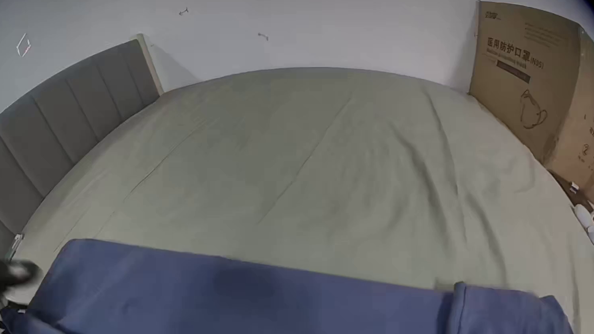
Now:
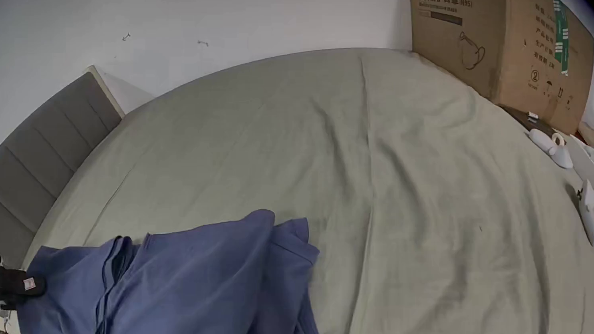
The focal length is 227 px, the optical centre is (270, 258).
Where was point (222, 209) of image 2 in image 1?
[304, 233]
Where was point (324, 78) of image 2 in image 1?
[396, 105]
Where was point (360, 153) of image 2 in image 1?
[453, 204]
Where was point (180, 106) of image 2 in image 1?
[233, 95]
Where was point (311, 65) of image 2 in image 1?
[378, 87]
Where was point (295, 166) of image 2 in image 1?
[389, 201]
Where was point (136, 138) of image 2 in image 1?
[178, 119]
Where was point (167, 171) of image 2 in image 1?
[222, 165]
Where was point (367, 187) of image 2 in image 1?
[463, 247]
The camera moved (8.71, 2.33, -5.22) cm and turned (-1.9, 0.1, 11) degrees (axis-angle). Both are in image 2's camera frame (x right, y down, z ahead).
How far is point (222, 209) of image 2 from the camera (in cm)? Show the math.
In image 1: (304, 233)
Lens distortion: small
Corrected for the turn = (304, 233) rotated by (1.9, -0.1, -11) degrees = (298, 219)
Parallax in x = 298 - 222 = 76 px
Pixels from centre = 298 - 270 = 28 px
Depth = (focal length * move right - pixels from centre * move ahead) / parallax = (227 * 8.71 - 28 * (-5.22)) / 76 = (1977.17 - (-146.16)) / 76 = 2123.33 / 76 = 27.9 cm
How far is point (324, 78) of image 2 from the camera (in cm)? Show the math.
In image 1: (396, 105)
Lens distortion: too large to triangulate
Depth by eye: about 44.2 cm
